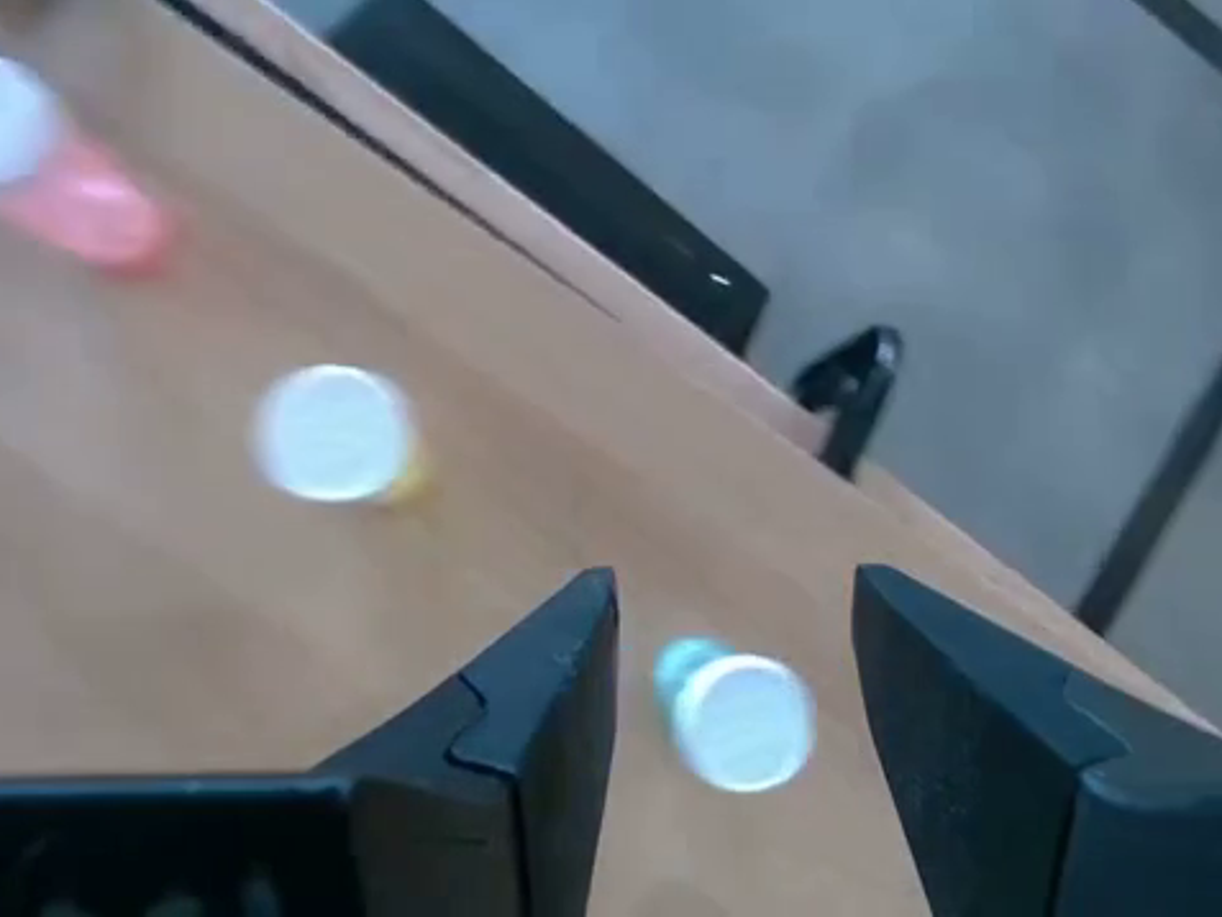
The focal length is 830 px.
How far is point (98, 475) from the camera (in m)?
0.208
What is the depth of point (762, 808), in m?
0.235
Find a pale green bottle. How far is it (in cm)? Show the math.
Location: (736, 718)
Opposite edges: (735, 651), (735, 790)
Span in the image = 790 − 651 = 139 px
True span ≈ 2.7 cm
Depth = focal length × true span ÷ span in the image = 830 × 2.7 ÷ 139 = 16.1 cm
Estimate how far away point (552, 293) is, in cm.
23.6
